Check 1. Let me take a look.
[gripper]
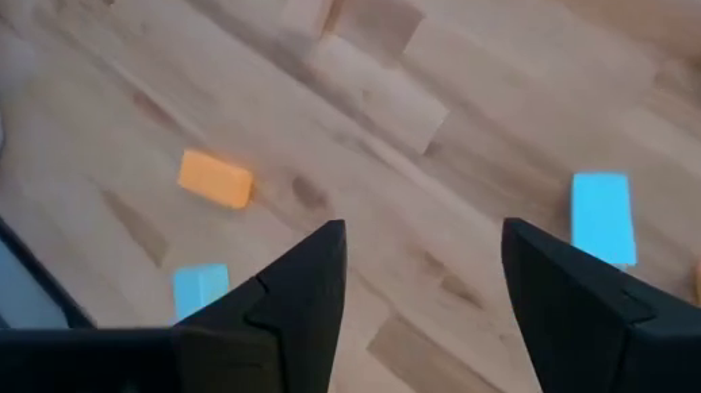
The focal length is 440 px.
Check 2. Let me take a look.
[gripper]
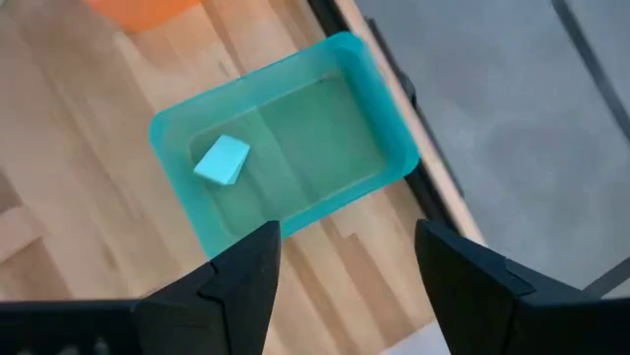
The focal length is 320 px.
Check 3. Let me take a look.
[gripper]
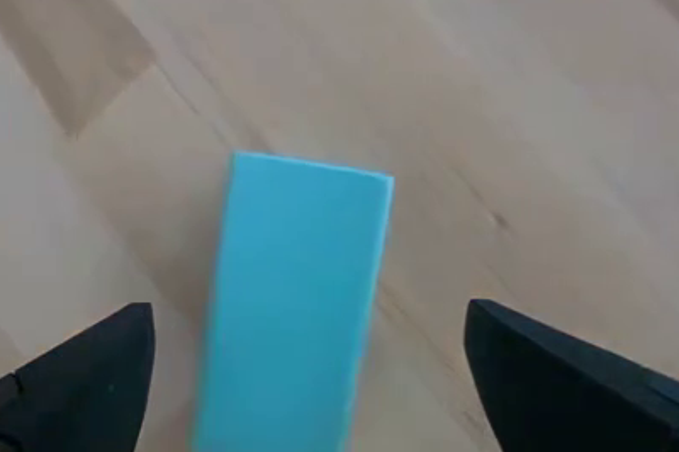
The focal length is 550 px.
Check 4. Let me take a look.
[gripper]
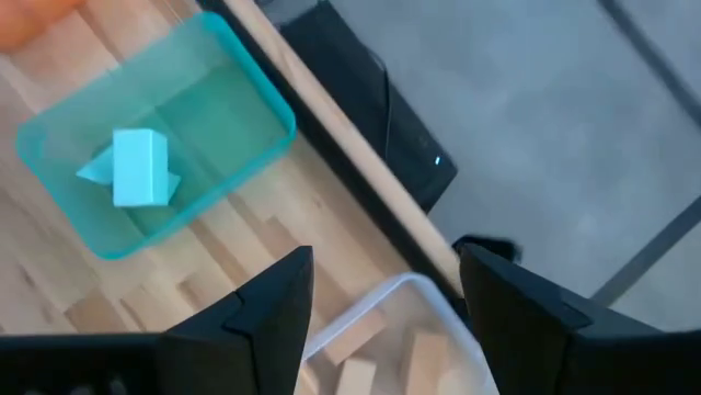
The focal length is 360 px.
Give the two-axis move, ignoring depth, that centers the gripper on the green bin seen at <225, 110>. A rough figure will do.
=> Left 14 cm, then up 1 cm.
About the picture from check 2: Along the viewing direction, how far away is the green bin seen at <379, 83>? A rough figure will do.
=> 27 cm.
